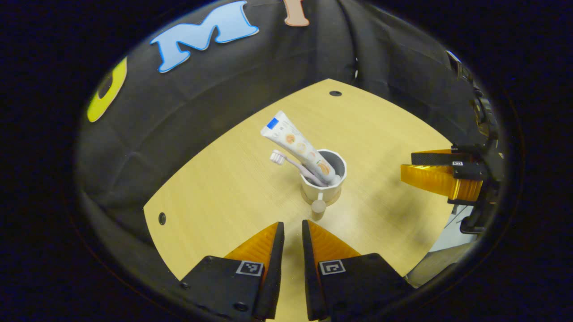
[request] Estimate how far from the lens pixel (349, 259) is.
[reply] About 0.062 m
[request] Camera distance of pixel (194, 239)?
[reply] About 0.230 m
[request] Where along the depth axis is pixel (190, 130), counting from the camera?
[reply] About 0.313 m
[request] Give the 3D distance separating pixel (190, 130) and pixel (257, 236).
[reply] About 0.356 m
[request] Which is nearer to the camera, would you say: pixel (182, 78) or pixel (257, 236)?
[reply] Pixel (257, 236)
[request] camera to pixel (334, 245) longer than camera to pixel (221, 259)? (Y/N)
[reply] Y
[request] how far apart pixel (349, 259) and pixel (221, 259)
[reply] About 0.078 m
